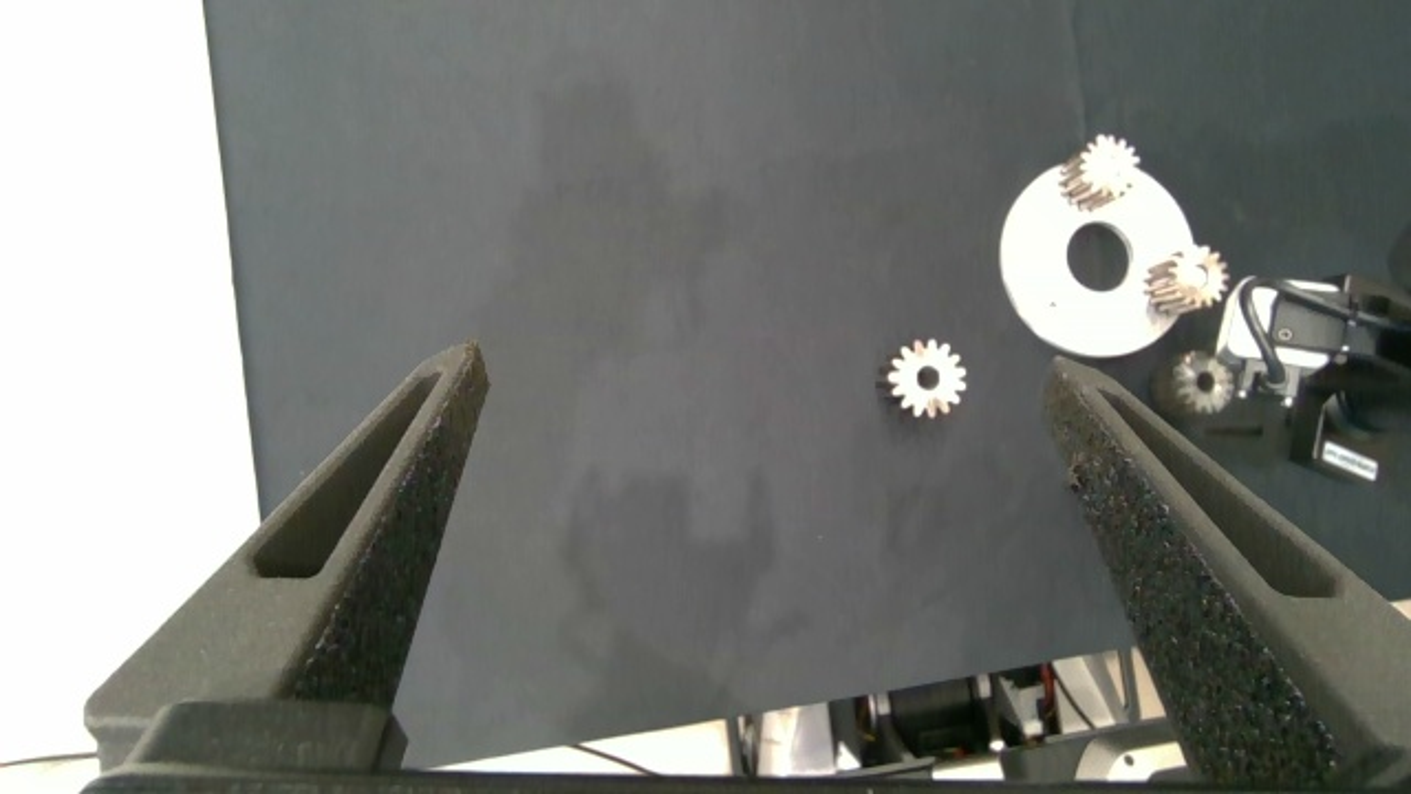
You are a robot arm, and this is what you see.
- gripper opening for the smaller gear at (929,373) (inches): 2
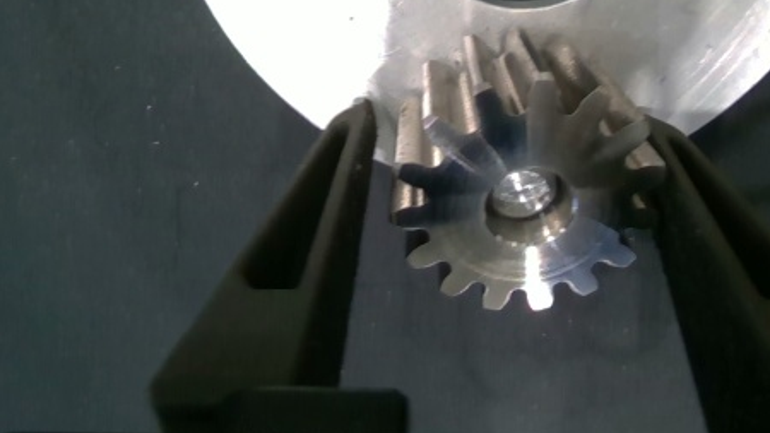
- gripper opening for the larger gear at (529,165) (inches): 2
